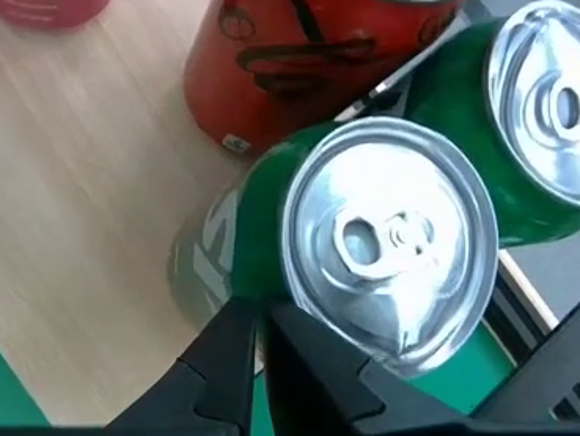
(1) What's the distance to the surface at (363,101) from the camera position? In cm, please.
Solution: approximately 16.8 cm
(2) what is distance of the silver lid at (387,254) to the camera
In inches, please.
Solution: approximately 4.4 in
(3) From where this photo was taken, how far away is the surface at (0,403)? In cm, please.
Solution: approximately 21.7 cm
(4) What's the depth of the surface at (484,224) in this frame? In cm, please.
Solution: approximately 12.5 cm
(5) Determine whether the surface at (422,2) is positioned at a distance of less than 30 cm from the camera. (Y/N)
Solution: Y
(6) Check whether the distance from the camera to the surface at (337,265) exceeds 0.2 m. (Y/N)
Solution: N
